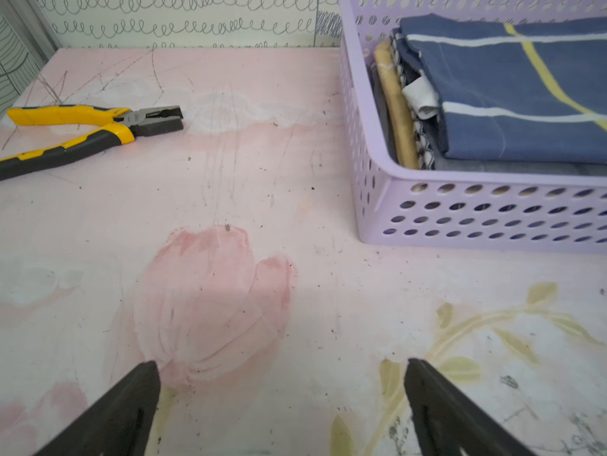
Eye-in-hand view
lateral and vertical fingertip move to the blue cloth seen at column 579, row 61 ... 248 mm to the right / 106 mm up.
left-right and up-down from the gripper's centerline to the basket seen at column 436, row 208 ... 92 mm to the right / 27 mm up.
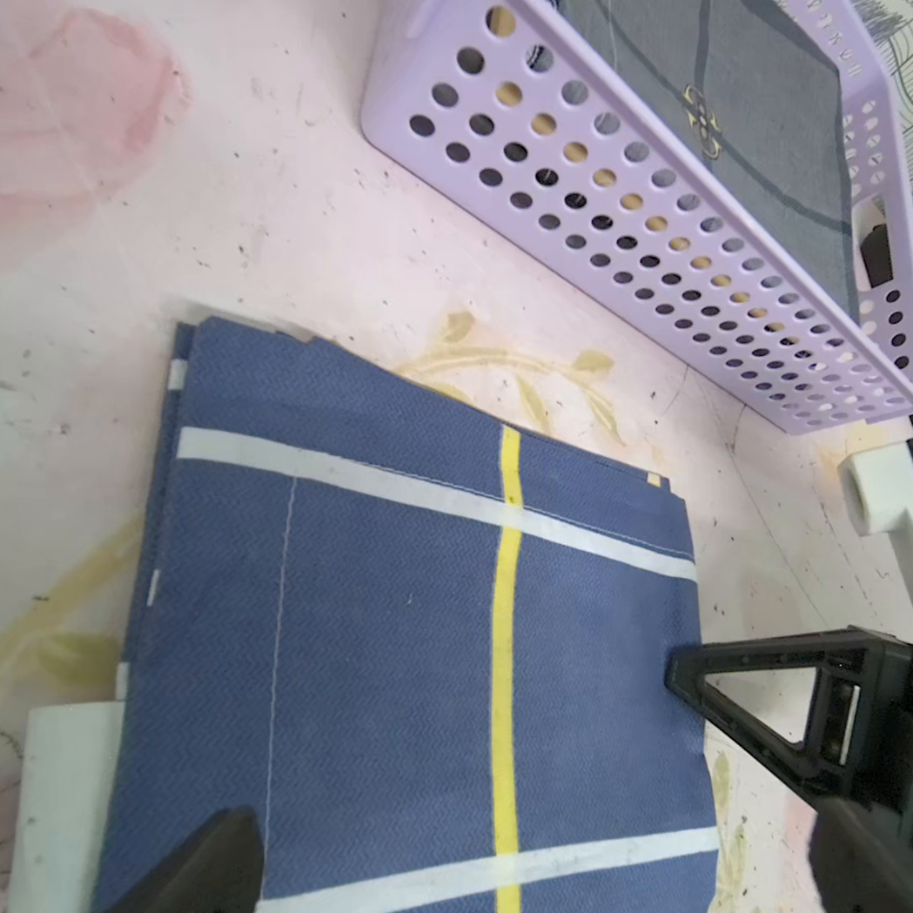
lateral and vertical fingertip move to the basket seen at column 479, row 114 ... 20 mm to the left / 110 mm up.
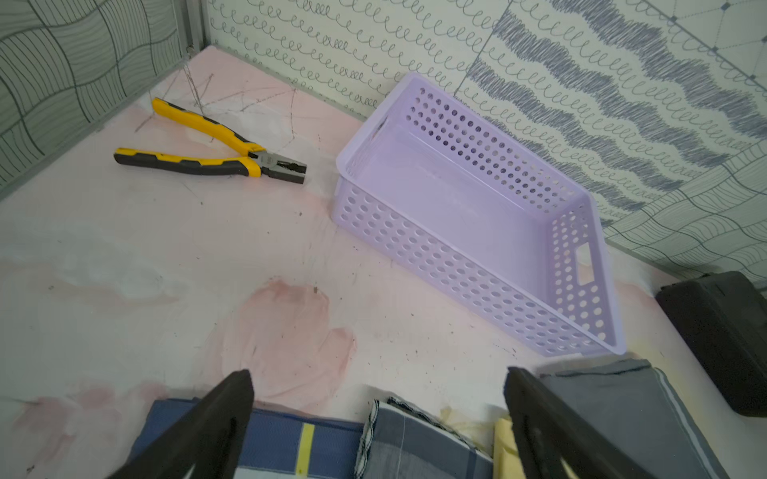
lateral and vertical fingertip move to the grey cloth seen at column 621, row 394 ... 296 mm to the right / 225 mm down.
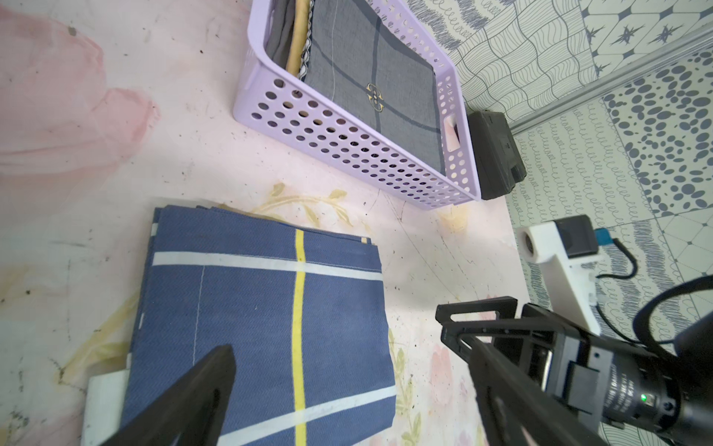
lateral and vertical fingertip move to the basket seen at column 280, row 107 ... 60 mm to the left / 71 mm up.
